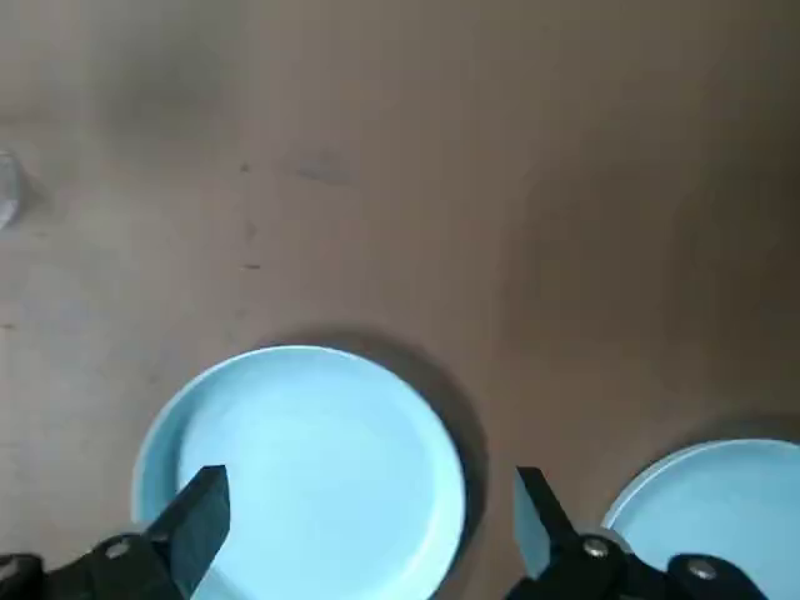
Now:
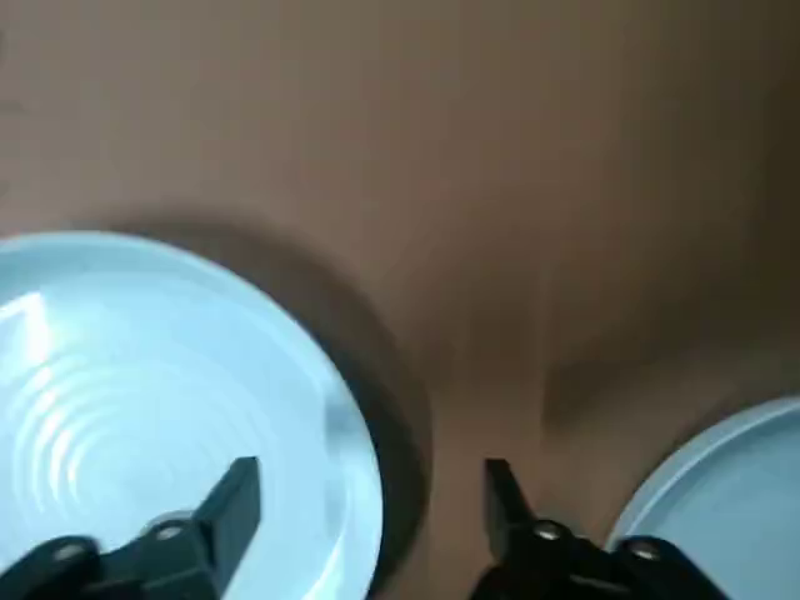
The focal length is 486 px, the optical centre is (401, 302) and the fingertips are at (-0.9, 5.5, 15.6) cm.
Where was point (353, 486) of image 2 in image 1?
[441, 490]
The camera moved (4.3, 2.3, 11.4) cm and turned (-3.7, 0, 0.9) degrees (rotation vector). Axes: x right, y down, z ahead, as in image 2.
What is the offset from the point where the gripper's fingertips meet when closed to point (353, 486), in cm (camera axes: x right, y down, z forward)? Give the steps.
Same point in image 1: (441, 490)
Lens distortion: small
Without the rotation = (441, 490) rotated by (3.7, 0, -0.9) degrees = (443, 454)
Parallax in x = 443 − 353 = 90 px
Pixels from centre = 443 − 401 = 42 px
Depth = (focal length × move right − pixels from centre × move ahead) / parallax = (486 × 4.3 − 42 × 11.4) / 90 = (2089.8 − 478.8) / 90 = 1611 / 90 = 17.9 cm
Right of the camera = (x − centre x) × depth / focal length = (353 − 401) × 17.9 / 486 = -1.8 cm
Down from the camera = (y − centre y) × depth / focal length = (486 − 302) × 17.9 / 486 = 6.8 cm
Offset = (right, down, depth) − fingertips = (-1.8, 6.8, 17.9) − (-0.9, 5.5, 15.6) = (-0.9, 1.3, 2.3) cm
Between the fingers? no
